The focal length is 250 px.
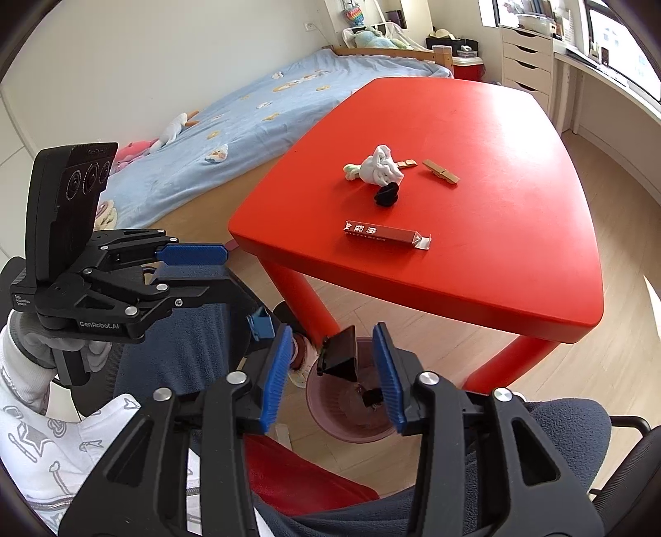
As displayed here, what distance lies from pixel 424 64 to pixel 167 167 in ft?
4.026

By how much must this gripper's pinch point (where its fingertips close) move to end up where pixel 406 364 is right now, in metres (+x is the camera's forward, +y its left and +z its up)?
(-0.041, -0.028, 0.000)

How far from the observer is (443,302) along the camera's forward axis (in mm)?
226

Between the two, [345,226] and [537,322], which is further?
[345,226]

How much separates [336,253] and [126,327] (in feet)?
0.713

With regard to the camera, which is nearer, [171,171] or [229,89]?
[171,171]

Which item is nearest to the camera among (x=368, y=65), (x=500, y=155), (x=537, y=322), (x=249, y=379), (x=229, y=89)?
(x=249, y=379)

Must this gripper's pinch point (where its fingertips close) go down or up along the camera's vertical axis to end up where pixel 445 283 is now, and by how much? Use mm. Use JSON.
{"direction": "up", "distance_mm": 21}

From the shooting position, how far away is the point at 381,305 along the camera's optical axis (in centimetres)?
74.3

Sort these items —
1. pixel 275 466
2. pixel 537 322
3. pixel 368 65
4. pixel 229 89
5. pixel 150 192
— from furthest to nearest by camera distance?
pixel 229 89 → pixel 368 65 → pixel 150 192 → pixel 275 466 → pixel 537 322

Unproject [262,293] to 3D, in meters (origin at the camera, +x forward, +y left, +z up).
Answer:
(0.908, 0.247, -0.093)

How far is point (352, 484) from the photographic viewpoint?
11.79 inches

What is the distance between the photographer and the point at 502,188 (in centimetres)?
26.7

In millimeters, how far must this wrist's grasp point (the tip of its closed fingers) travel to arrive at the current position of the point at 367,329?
611

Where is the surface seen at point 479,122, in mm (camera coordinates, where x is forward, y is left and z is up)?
(373, -293, 283)

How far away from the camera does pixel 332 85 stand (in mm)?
919

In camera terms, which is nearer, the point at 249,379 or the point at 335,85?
the point at 249,379

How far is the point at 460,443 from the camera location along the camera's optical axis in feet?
0.156

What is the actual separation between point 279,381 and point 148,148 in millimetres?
1898

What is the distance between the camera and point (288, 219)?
1.097ft

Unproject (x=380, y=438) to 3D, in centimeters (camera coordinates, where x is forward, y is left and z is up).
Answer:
(36.7, -8.9, -29.9)

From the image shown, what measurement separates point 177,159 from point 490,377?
1332mm

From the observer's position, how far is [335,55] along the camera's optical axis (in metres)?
1.308

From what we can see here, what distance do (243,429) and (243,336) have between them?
32.1cm

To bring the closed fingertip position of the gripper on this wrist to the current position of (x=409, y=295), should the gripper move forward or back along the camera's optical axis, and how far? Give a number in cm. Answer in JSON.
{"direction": "forward", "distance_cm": 11.4}

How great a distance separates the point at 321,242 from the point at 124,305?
0.222 metres

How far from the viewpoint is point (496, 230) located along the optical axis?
23.7 centimetres
